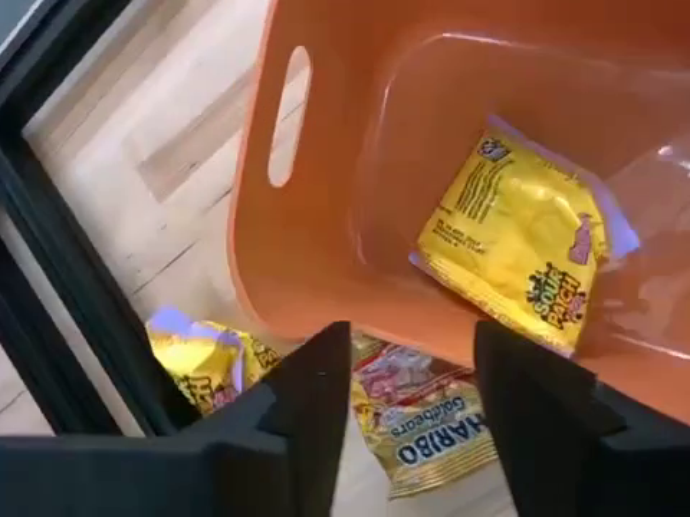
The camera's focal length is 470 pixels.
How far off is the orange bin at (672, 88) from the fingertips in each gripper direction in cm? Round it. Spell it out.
Right by ten centimetres, then up by six centimetres, then forward by nine centimetres
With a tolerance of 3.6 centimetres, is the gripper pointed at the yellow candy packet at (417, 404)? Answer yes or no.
No
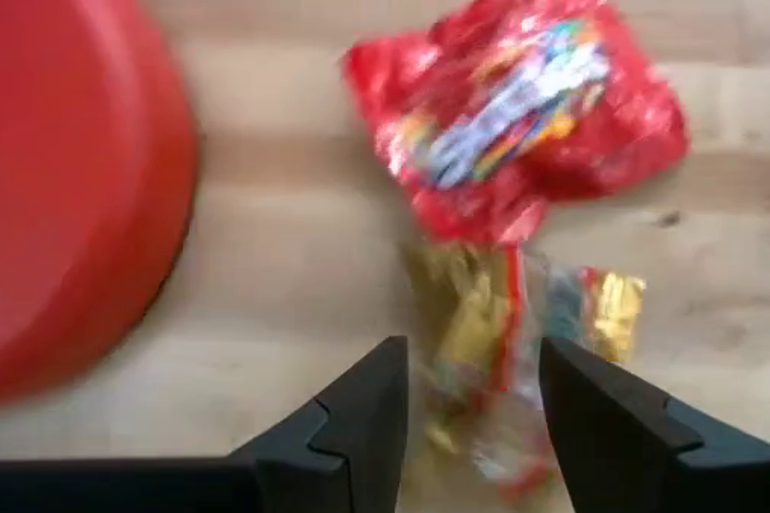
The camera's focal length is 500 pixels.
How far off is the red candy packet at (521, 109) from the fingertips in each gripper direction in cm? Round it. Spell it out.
Right by one centimetre, then up by five centimetres, then forward by four centimetres
